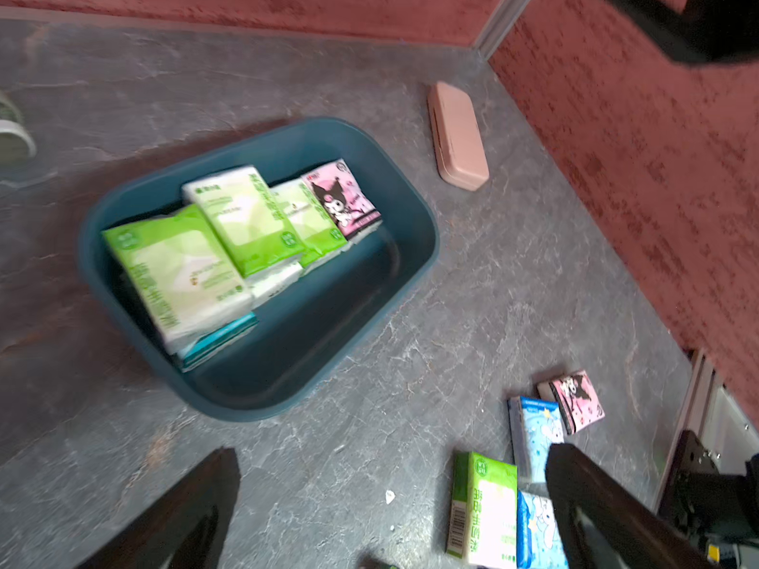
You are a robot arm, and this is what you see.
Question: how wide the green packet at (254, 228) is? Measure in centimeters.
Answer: 4.8 centimeters

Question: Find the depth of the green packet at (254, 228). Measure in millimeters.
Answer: 231 millimeters

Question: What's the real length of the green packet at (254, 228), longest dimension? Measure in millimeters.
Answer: 75 millimeters

